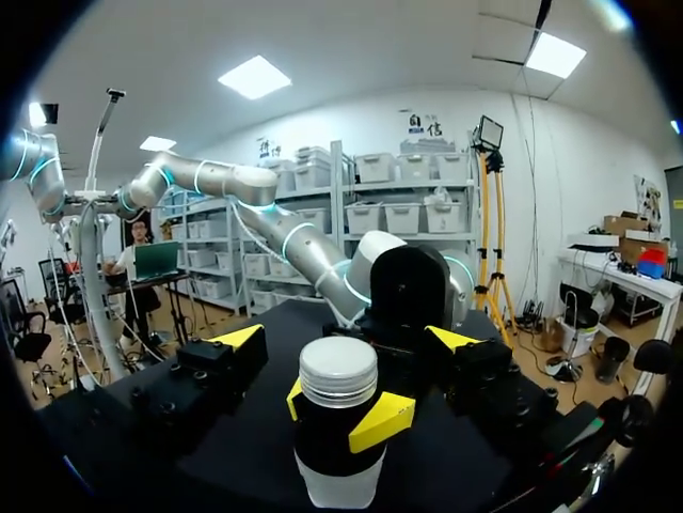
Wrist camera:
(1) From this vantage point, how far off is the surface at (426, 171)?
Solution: 5.5 feet
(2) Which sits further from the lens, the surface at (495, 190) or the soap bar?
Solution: Not in frame
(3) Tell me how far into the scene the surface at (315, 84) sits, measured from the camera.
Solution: 6.5 feet
